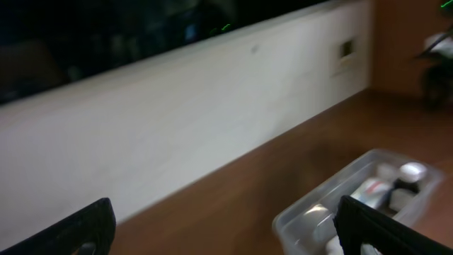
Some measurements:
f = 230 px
[request] Which direction and how far sideways to align the fingertips with the container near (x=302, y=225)? Roughly is fine.
[reply] Centering the tool tip on the container calls for a sideways translation of 6in right.
[request] What up/down adjustment of the end effector, in its own frame, centers it on the container? Roughly is fine.
[reply] Relative to where the jaws point in the wrist view, the container is 12in down.
[request] how much further forward from fingertips to the container
Roughly is fine.
[reply] Projected onto the approach axis, the distance from the fingertips to the container comes to 10in.
